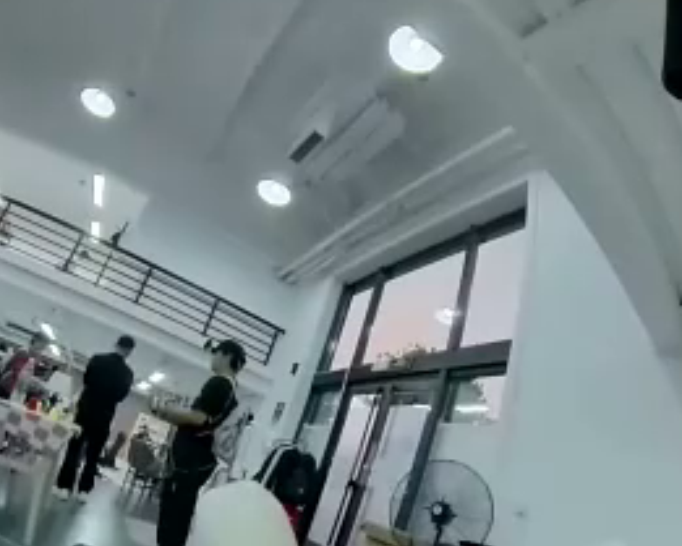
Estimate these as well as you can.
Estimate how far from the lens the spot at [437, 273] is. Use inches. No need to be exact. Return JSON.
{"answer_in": 217}
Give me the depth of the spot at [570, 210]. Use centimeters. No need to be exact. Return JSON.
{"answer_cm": 380}
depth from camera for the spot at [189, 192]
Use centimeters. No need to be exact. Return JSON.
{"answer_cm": 700}
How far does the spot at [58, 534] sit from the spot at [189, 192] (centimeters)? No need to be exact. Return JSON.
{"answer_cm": 608}
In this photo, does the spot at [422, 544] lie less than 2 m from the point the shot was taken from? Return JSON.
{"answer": false}
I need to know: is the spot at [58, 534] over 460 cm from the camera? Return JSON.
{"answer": false}
